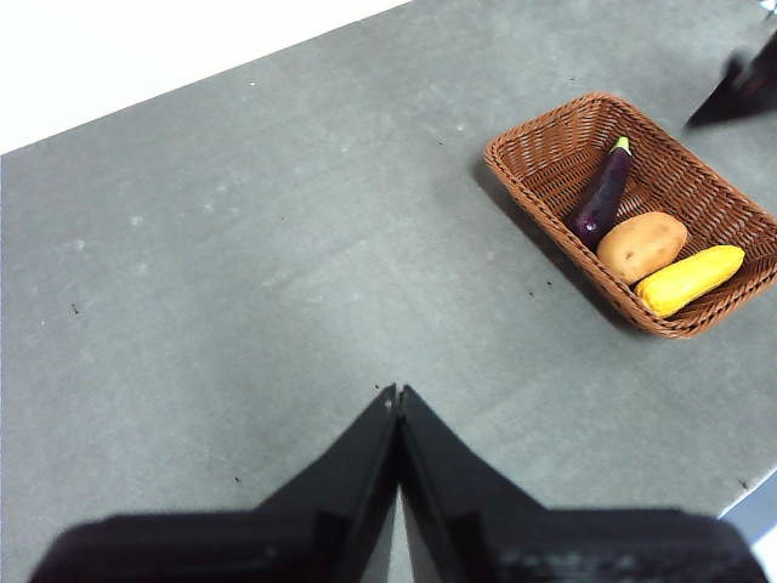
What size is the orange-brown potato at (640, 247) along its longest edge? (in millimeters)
93 mm
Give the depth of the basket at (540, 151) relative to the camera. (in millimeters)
660 mm
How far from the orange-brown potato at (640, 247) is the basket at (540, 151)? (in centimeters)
18 cm
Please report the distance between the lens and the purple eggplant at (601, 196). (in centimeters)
60 cm
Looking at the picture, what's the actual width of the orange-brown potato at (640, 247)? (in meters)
0.06 m
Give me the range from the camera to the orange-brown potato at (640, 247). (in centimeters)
55 cm
